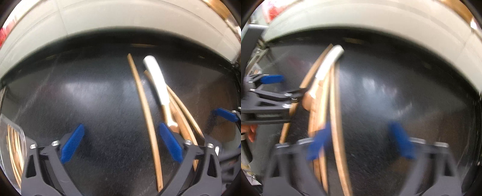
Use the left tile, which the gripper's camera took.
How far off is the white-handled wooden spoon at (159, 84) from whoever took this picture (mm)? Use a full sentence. The white-handled wooden spoon at (159, 84) is at a depth of 121 mm.
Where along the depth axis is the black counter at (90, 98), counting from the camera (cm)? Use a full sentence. The z-distance from the camera to the black counter at (90, 98) is 13.2 cm.
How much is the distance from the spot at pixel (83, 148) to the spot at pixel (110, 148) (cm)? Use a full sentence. The distance of the spot at pixel (83, 148) from the spot at pixel (110, 148) is about 3.7 cm.
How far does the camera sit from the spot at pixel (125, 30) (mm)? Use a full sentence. The estimated depth of the spot at pixel (125, 30) from the camera is 155 mm.
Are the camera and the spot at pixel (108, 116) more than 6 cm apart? Yes.
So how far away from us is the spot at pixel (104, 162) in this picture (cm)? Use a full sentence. In camera coordinates, the spot at pixel (104, 162) has a depth of 9.6 cm.
